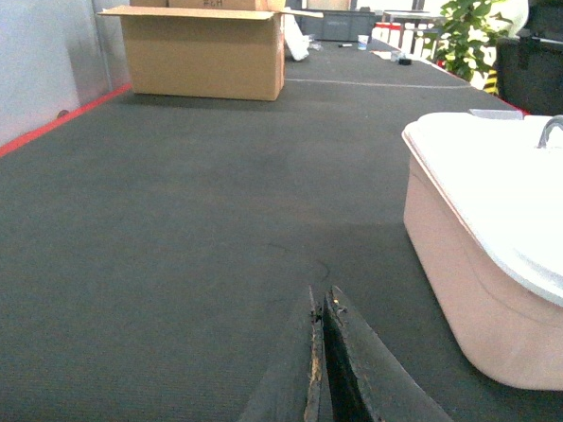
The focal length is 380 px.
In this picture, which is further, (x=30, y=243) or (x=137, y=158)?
(x=137, y=158)

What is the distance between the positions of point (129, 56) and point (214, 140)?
0.505 meters

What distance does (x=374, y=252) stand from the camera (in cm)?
49.3

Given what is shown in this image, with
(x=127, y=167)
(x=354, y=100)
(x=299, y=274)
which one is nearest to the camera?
(x=299, y=274)

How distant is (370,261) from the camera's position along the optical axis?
0.474 m

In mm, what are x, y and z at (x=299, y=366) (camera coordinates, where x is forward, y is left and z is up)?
(70, -3, -29)

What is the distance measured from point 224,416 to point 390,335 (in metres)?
0.173

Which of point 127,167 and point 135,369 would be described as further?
point 127,167

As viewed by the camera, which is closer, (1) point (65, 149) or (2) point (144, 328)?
(2) point (144, 328)

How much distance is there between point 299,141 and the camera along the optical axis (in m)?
0.864

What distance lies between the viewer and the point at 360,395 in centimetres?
6.3

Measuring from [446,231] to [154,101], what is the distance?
0.989 metres

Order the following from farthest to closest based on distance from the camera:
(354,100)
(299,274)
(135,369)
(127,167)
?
1. (354,100)
2. (127,167)
3. (299,274)
4. (135,369)

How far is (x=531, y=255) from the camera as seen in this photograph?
0.763 ft

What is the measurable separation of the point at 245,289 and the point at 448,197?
0.765 feet

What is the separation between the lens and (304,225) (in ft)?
1.796

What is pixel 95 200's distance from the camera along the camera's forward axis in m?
0.603

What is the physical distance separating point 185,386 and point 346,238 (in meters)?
0.283

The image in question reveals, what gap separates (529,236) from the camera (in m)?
0.251

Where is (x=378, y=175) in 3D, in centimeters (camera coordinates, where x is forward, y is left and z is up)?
(71.0, -18.1, 6.7)

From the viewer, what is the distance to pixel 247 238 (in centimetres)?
51.5

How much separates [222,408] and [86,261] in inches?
10.52

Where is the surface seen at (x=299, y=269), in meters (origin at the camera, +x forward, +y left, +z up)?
(0.459, -0.021, -0.070)
